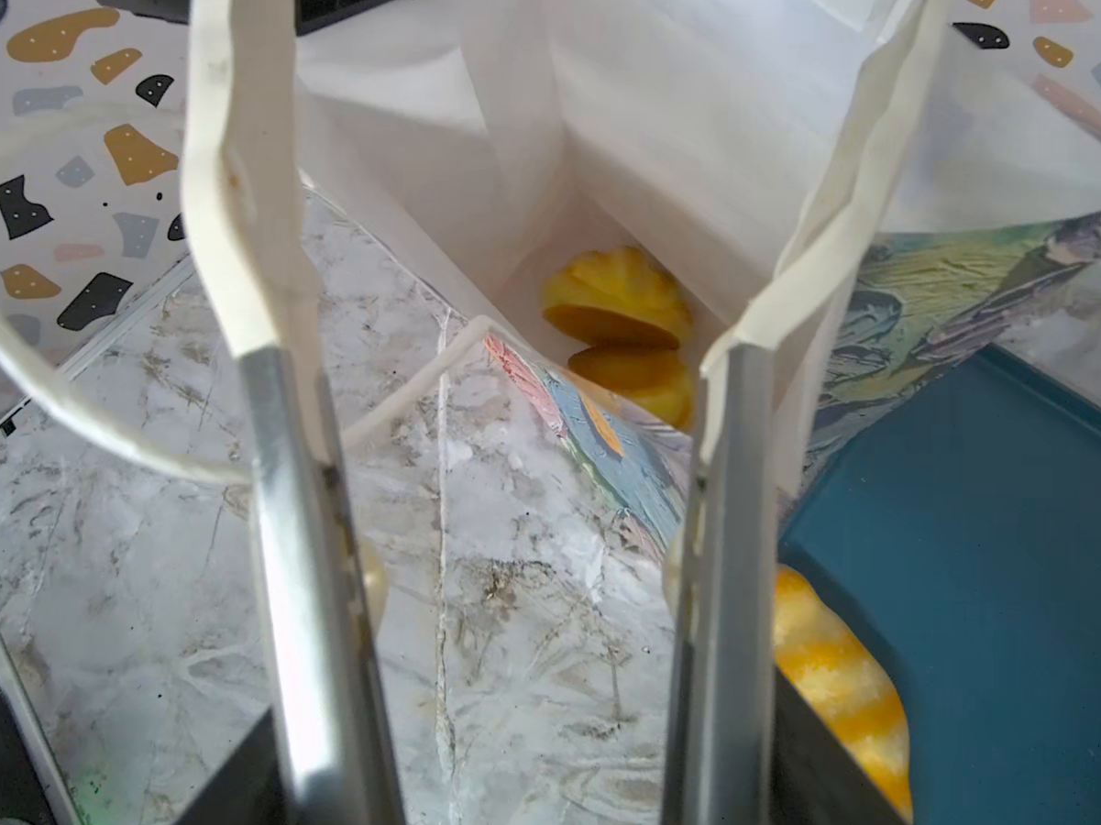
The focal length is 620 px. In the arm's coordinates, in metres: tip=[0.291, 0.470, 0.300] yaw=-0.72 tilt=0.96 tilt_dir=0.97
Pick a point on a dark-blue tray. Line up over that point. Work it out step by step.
Dark-blue tray: pixel (1031, 560)
Spot straight below the gripper: (613, 668)
Gap right in the image ≈ 0.223 m
Gap up in the image ≈ 0.046 m
Image right, in the arm's axes = (cos(yaw), sin(yaw)) = (cos(-0.72), sin(-0.72)) = (0.752, -0.659)
Image up, in the arm's axes = (-sin(yaw), cos(yaw)) = (0.659, 0.752)
Move = gap right × image right + gap up × image up = 0.223 × (0.752, -0.659) + 0.046 × (0.659, 0.752) = (0.198, -0.112) m
New position = tip + move = (0.291, 0.470) + (0.198, -0.112) = (0.489, 0.358) m
Length of the move = √(0.198² + (-0.112)²) = 0.227 m
Lined up before the move (within 0.02 m)? 0.227 ≥ 0.02, so no
